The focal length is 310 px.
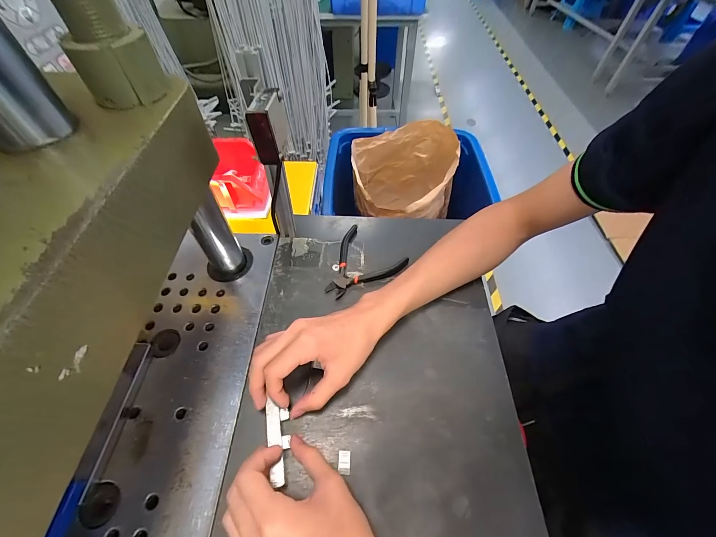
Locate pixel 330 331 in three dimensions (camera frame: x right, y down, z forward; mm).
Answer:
(-28, 65, 314)

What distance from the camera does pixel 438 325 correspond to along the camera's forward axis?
0.392 m

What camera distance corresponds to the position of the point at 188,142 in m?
0.298

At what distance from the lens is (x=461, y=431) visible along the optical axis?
0.322 metres

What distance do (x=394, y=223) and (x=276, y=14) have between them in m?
0.793

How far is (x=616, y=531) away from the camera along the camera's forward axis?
35.3cm

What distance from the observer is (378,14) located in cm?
163.2

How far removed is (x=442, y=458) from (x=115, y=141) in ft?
1.326

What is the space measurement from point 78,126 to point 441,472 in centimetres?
42.6

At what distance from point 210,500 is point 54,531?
0.130 m

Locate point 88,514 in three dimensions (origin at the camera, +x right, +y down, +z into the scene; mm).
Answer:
(-242, 222, 277)

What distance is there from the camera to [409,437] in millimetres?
318

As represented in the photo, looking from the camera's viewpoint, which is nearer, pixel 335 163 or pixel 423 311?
pixel 423 311

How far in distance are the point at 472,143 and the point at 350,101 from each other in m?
1.762

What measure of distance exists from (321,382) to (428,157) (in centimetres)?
95.7

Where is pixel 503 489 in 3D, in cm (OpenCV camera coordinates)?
(13.9, 21.1, 29.3)

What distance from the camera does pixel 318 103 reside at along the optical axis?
4.302ft

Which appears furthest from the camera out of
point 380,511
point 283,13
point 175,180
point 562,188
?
point 283,13

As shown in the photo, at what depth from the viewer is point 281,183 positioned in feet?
1.282

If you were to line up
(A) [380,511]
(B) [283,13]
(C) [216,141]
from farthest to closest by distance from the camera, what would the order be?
(B) [283,13] → (C) [216,141] → (A) [380,511]

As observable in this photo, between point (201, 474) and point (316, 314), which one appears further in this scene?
point (316, 314)

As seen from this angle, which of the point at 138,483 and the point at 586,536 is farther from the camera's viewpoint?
the point at 586,536

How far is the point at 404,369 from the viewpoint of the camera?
35.9 cm
